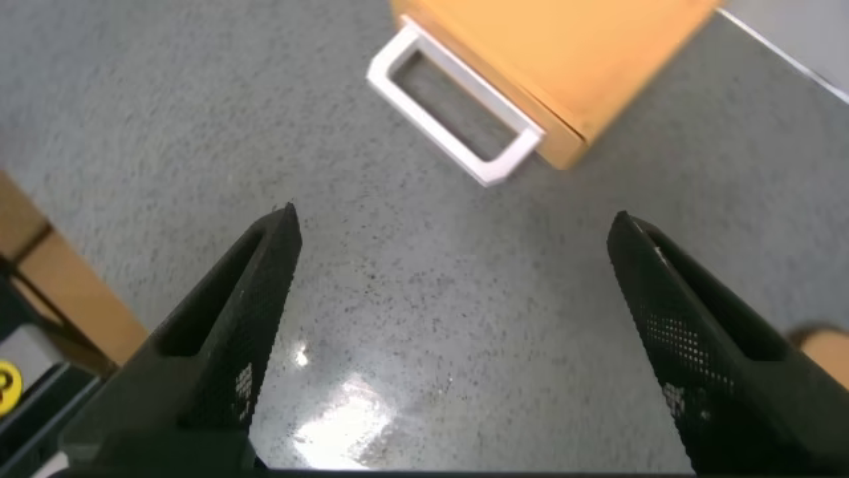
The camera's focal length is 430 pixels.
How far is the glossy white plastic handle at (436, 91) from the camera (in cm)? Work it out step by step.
Real size: about 14.7 cm
Edges: (384, 46), (519, 163)
Apparent size = sqrt((519 - 384)^2 + (163 - 46)^2) = 179 px
Distance from the camera = focal length * real size / apparent size = 430 * 14.7 / 179 = 35.3 cm
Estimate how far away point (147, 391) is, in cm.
6.9
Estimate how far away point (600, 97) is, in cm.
30.0
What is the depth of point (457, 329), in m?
0.361
